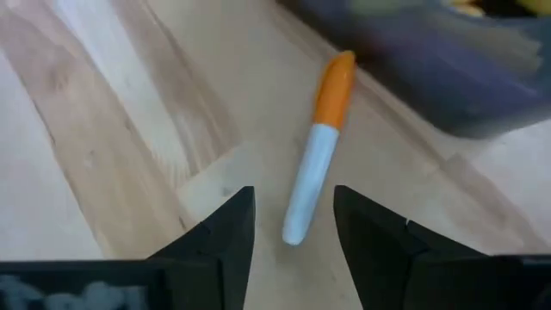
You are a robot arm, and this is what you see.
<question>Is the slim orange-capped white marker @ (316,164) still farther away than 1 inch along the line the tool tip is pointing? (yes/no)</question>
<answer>No.</answer>
